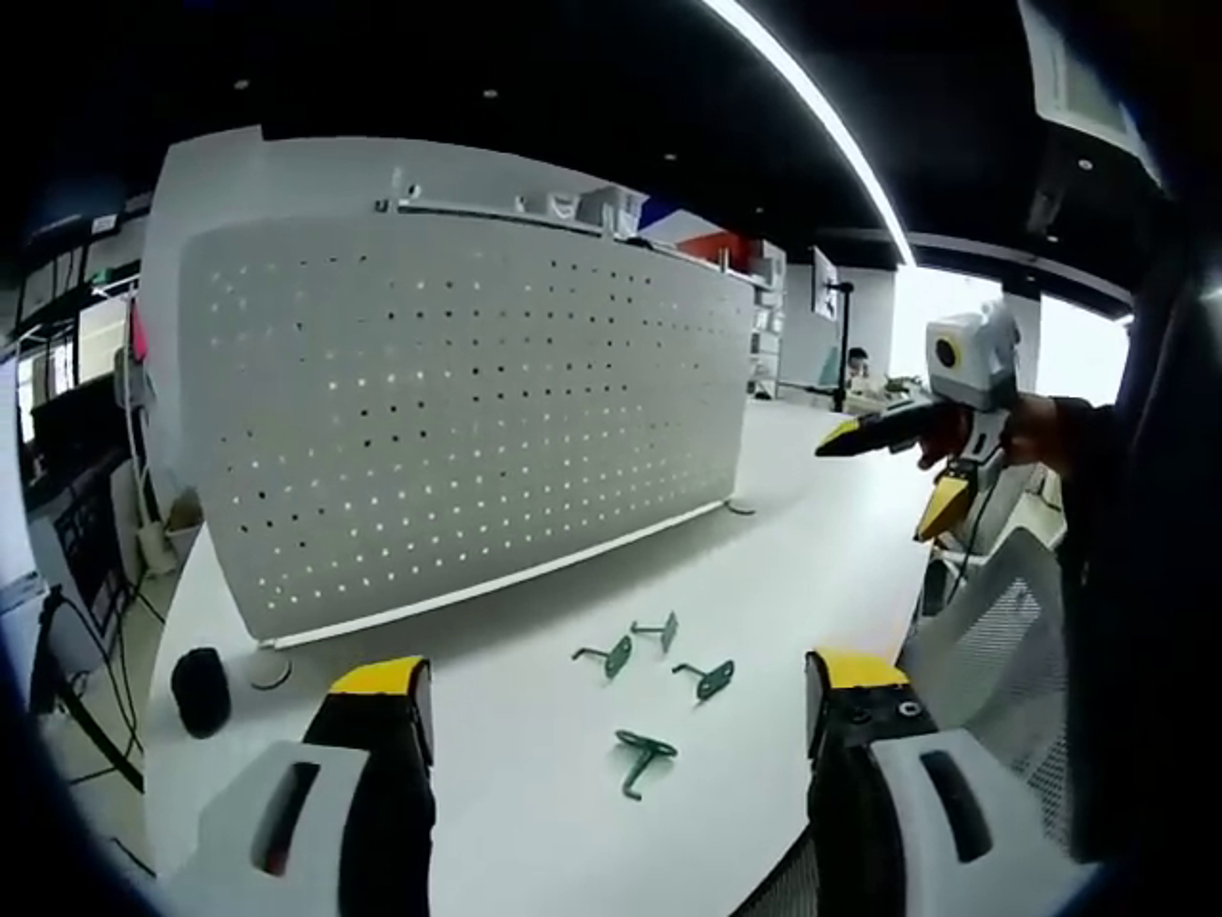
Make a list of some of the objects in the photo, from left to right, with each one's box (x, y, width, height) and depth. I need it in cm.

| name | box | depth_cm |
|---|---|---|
| white pegboard | [179, 212, 575, 428] | 29.7 |
| green hook | [571, 634, 61, 46] | 31.1 |
| green hook | [617, 730, 61, 70] | 22.9 |
| green hook | [672, 661, 63, 40] | 28.5 |

